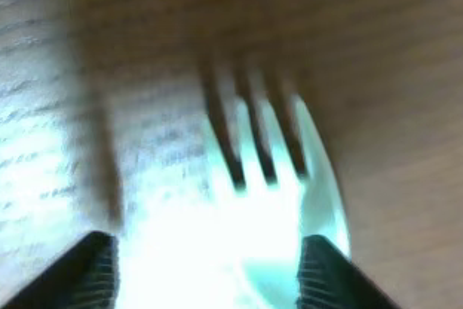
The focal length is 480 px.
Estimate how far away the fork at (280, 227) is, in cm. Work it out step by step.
True span ≈ 2.6 cm
Edges: (229, 245), (342, 207)
Apparent span = sqrt((342 - 229)^2 + (245 - 207)^2) = 119 px
Distance = focal length * true span / apparent span = 480 * 2.6 / 119 = 10.5 cm
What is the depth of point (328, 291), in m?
0.08
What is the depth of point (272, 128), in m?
0.10
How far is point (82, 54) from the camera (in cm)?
8.8
